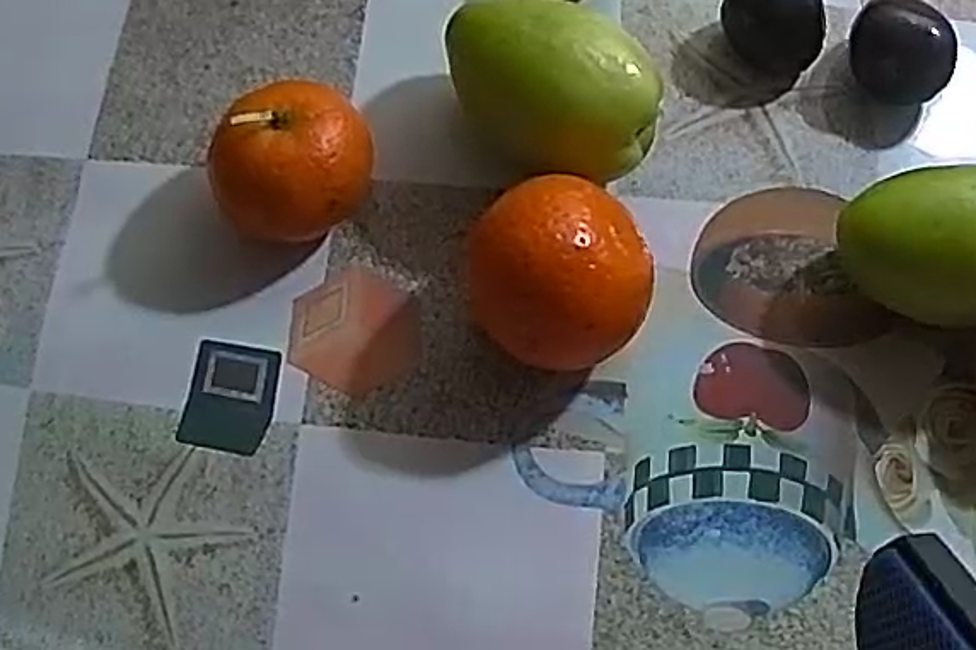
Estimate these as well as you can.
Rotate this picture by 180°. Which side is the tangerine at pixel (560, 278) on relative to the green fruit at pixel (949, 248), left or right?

right

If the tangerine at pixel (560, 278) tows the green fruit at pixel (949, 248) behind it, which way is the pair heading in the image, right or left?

left

